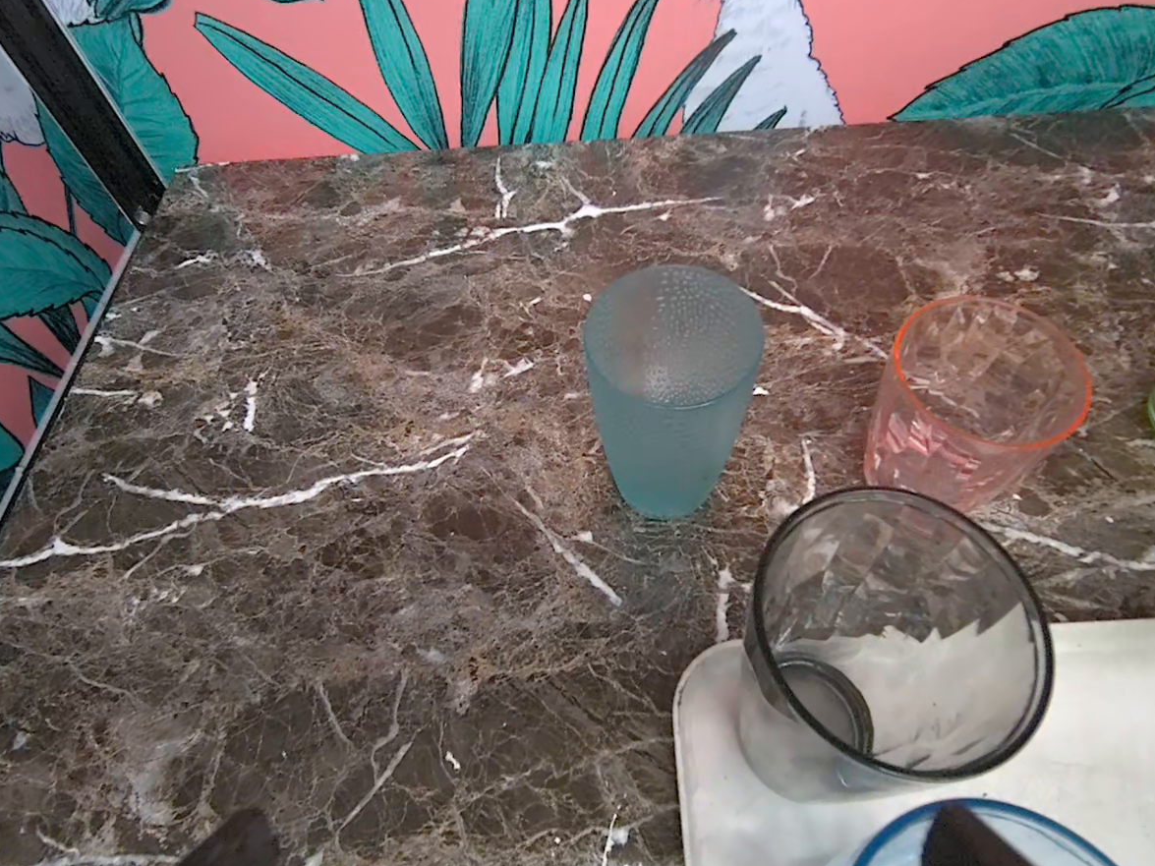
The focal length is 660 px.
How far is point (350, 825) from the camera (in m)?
0.30
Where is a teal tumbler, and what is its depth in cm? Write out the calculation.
Location: (673, 325)
Endpoints: (674, 266), (674, 516)
Span in the image = 516 − 266 = 250 px
True span ≈ 12.2 cm
Depth = focal length × true span / span in the image = 660 × 12.2 / 250 = 32.2 cm
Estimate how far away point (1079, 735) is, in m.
0.30
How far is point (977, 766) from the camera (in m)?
0.17
